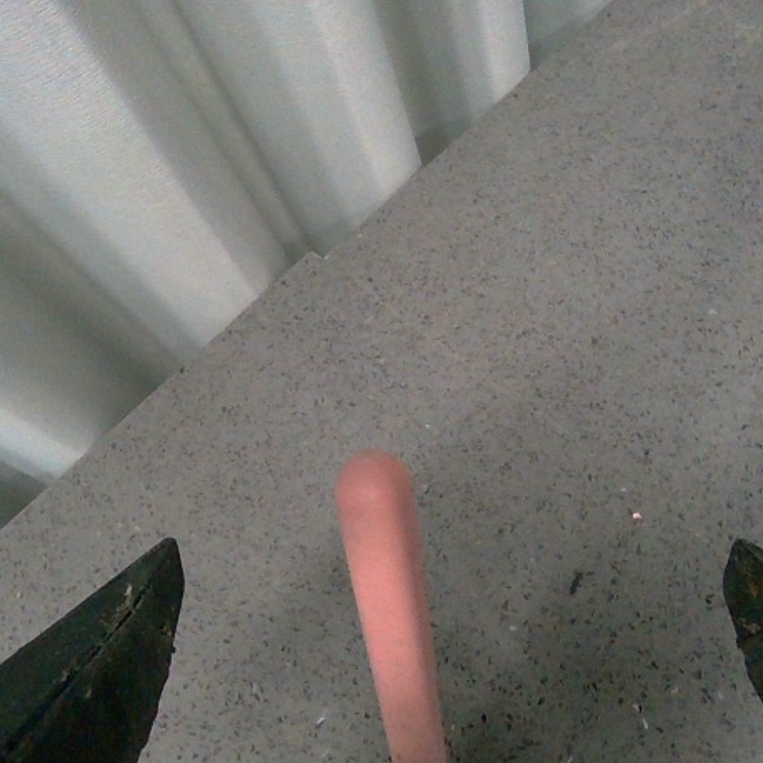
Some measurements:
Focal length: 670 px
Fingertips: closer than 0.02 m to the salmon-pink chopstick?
no

